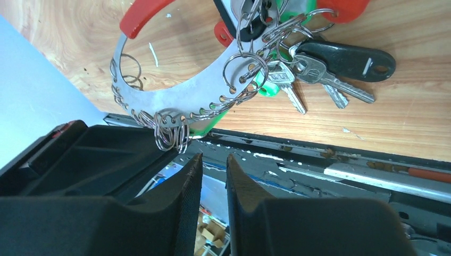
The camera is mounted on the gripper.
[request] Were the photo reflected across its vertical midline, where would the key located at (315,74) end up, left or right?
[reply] Left
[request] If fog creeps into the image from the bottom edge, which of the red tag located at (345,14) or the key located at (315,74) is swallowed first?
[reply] The key
